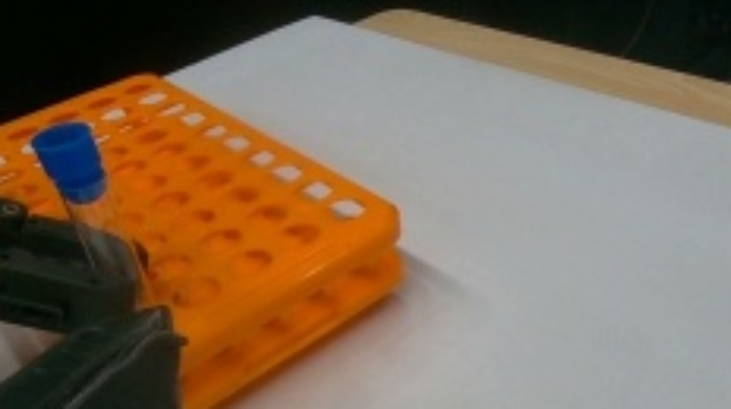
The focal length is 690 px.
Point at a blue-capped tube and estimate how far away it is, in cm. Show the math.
Pixel: (61, 143)
Endpoints: (57, 127), (117, 276)
Apparent size = sqrt((117 - 57)^2 + (276 - 127)^2) = 161 px
True size: about 4.7 cm
Distance = focal length * true size / apparent size = 690 * 4.7 / 161 = 20.1 cm
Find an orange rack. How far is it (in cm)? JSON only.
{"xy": [266, 237], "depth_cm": 26.6}
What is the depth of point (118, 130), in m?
0.355
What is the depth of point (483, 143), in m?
0.407
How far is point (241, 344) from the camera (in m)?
0.251
